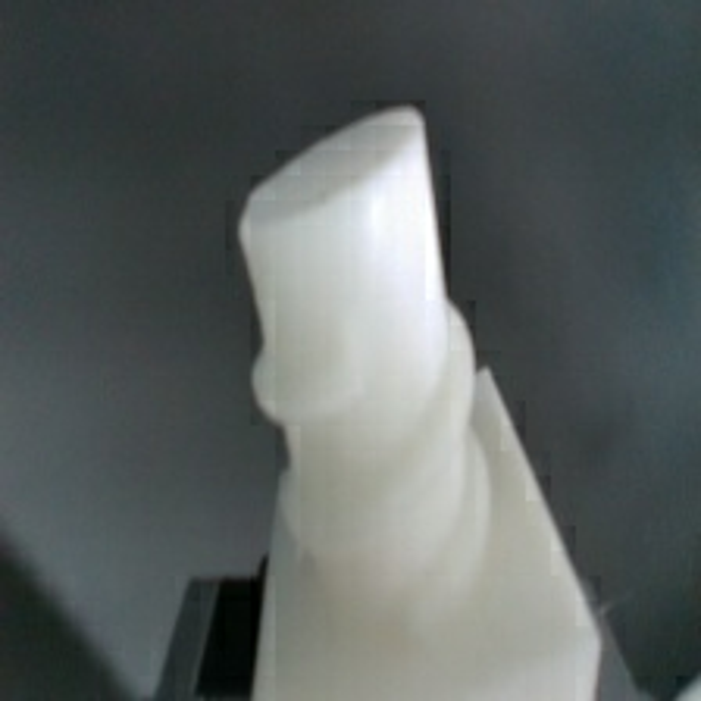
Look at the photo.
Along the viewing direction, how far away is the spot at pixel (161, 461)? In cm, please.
about 11.9 cm
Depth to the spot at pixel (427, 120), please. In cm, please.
about 10.2 cm
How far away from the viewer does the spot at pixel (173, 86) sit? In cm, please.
about 9.8 cm
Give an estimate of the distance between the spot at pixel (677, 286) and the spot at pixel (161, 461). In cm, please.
about 12.3 cm
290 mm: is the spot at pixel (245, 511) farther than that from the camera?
no
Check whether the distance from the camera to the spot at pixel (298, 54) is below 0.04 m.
no
